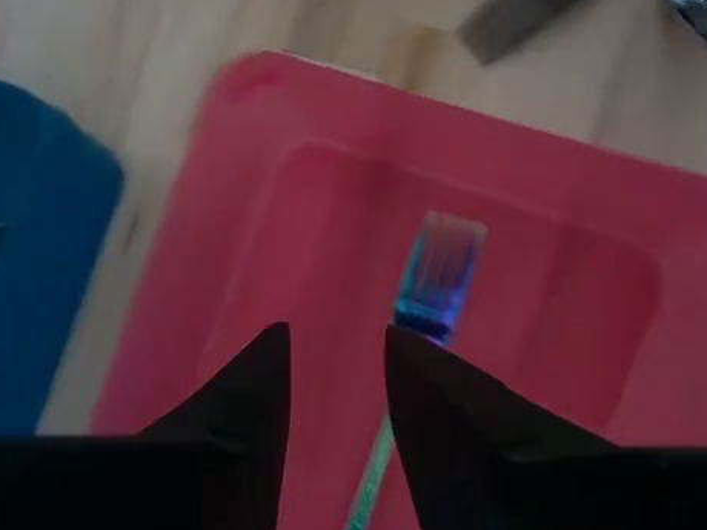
> Give me the depth of pixel x=43, y=263. Use millimetres. Just the number.
194
> What's the depth to the blue-handled fork seen at x=438, y=271 (millimetres)? Just the number.
216
> I'm wondering how far the blue-handled fork seen at x=438, y=271 is from pixel x=368, y=480. Use millimetres. Just the number.
95
